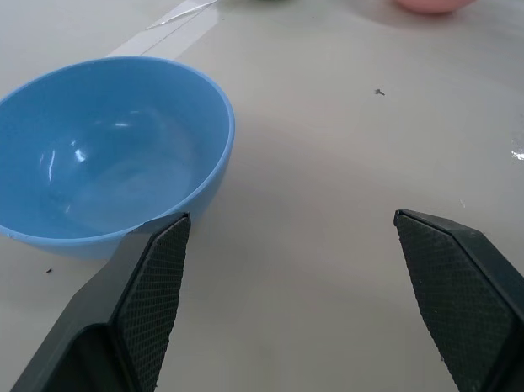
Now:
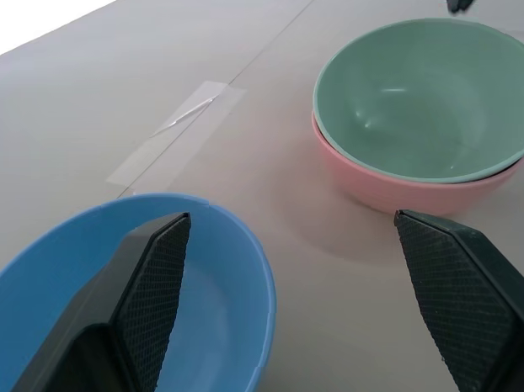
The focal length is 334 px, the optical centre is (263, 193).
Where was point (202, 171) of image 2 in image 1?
hidden
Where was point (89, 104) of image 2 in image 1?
out of view
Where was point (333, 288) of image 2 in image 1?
[307, 193]
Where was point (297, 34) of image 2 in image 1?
out of view
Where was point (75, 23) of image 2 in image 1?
out of view
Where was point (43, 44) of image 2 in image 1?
out of view
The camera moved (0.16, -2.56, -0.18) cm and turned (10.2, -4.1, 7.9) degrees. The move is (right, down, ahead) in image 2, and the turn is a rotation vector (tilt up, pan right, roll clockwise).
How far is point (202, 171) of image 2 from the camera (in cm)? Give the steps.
Same point in image 1: hidden, so can't triangulate
Depth ≈ 29.4 cm
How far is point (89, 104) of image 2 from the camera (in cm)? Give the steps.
Same point in image 1: out of view, so can't triangulate
Depth ≈ 41.1 cm
